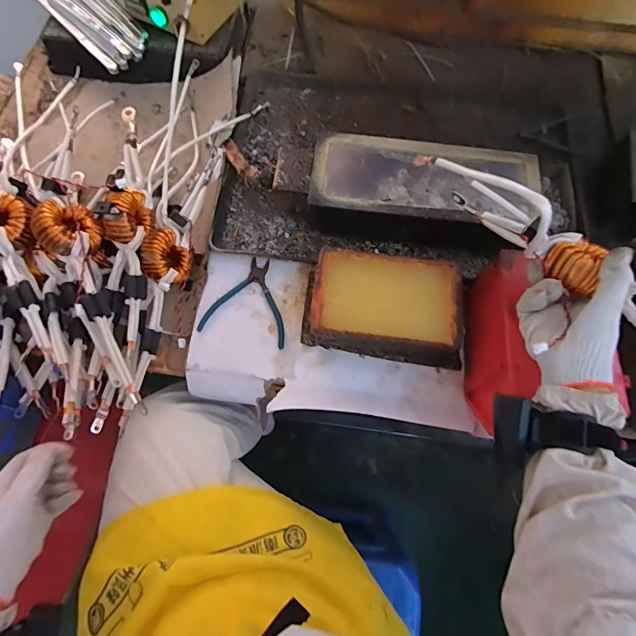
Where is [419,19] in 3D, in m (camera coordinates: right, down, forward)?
(0.215, -0.633, 0.881)

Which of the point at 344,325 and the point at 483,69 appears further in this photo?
the point at 483,69

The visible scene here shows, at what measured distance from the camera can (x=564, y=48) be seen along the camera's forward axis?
0.887m

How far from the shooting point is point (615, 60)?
2.869ft

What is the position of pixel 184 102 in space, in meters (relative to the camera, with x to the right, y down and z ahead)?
(-0.245, -0.392, 0.752)

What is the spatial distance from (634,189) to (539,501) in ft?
1.842

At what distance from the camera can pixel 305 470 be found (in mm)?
1316

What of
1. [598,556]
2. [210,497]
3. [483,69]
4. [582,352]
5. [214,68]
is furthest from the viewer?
[483,69]

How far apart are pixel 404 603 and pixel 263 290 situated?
20.07 inches

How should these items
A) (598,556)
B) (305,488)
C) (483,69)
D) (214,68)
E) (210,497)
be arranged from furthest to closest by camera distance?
(305,488), (483,69), (214,68), (210,497), (598,556)

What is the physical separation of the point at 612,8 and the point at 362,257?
0.796 meters

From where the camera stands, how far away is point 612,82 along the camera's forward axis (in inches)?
33.35

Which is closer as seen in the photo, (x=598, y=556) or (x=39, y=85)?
(x=598, y=556)

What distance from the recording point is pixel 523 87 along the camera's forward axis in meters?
0.818

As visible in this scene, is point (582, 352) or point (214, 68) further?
point (214, 68)

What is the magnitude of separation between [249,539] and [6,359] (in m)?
0.397

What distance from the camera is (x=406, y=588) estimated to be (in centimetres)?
59.5

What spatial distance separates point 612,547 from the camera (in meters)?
0.302

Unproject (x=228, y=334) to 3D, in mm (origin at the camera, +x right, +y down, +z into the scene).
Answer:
(-131, 25, 593)

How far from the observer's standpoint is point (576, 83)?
0.822 m

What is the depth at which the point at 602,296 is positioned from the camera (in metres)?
0.394

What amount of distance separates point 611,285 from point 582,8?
2.578 feet

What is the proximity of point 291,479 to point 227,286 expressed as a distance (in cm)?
89.9
